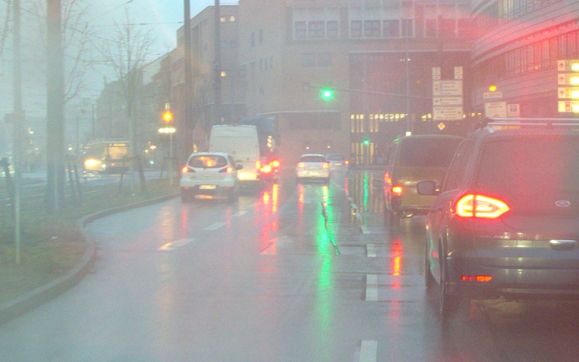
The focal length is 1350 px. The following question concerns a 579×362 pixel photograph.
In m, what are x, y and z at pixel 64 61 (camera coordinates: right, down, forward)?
(-5.01, -2.64, 29.96)

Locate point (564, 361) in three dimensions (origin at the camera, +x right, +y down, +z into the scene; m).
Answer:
(2.15, 1.40, 10.65)

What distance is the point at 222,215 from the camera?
4166cm

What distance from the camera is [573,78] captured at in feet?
184

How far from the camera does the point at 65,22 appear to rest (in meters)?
29.9

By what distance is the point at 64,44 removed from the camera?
2984 centimetres

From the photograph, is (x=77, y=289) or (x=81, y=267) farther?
(x=81, y=267)

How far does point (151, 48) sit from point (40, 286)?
3123cm

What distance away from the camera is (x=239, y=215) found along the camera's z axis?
41554 mm

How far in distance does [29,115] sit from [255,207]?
3352 cm

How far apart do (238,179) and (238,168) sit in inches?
16.8

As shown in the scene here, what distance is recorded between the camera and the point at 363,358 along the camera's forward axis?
1062 cm

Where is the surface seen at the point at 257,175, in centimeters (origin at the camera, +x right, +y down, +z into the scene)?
(-115, -18, 4889)

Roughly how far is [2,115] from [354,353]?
12.2 metres

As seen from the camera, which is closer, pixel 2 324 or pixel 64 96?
pixel 2 324

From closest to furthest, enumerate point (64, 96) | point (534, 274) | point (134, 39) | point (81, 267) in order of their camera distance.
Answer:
point (534, 274)
point (81, 267)
point (64, 96)
point (134, 39)

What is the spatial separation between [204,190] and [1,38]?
20778mm

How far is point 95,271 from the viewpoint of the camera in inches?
618

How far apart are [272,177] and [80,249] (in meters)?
30.8

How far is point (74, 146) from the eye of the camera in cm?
3314

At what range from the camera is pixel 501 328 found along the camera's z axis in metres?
10.8

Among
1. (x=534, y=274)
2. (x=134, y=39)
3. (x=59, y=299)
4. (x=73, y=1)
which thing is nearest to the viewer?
(x=534, y=274)

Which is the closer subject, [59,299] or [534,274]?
[534,274]
